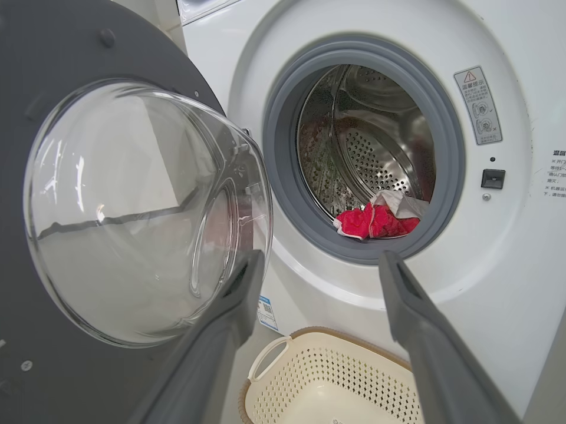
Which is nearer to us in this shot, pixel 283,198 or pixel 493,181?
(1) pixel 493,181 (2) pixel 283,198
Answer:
1
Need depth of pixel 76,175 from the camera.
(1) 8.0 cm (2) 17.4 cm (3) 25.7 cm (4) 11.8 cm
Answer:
3
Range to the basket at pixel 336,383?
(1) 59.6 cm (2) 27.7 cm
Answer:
1
